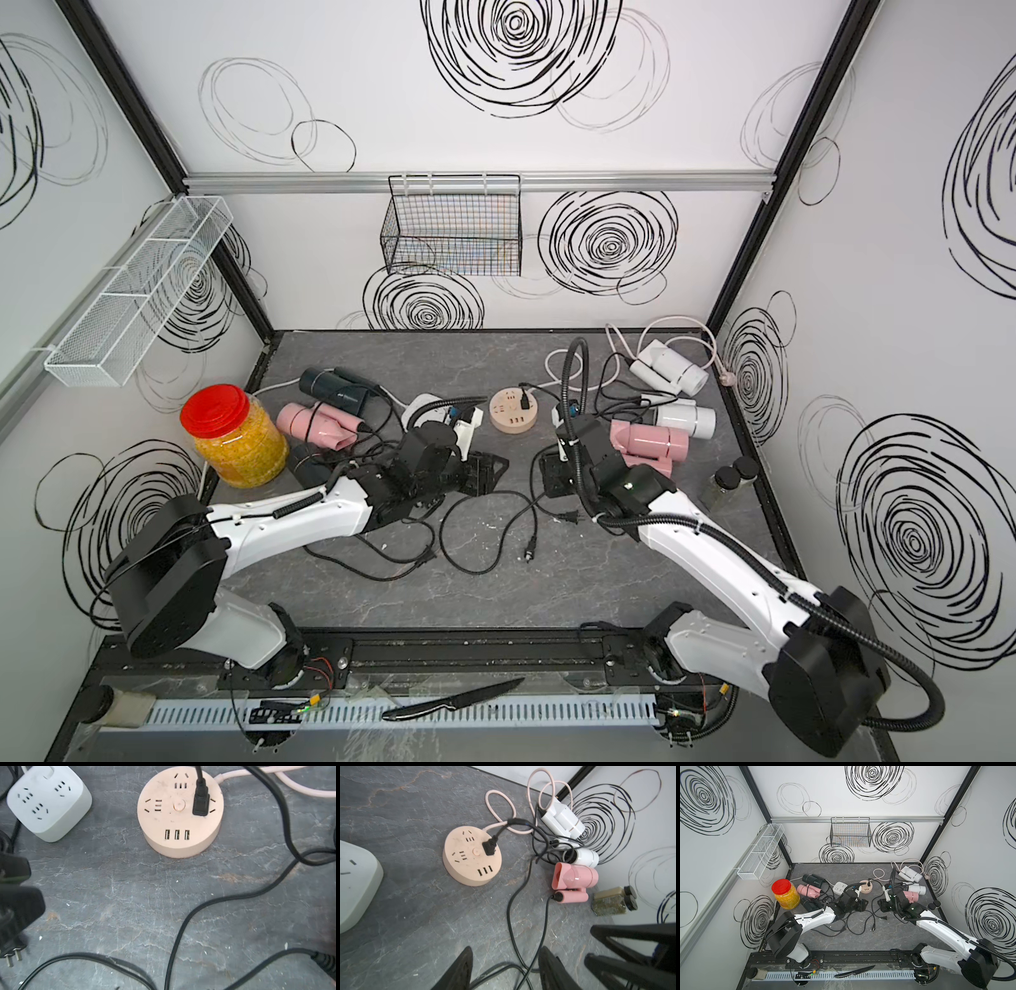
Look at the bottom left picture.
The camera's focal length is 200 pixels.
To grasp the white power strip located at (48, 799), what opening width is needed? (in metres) 0.097 metres
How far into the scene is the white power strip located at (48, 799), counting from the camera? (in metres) 0.270 metres
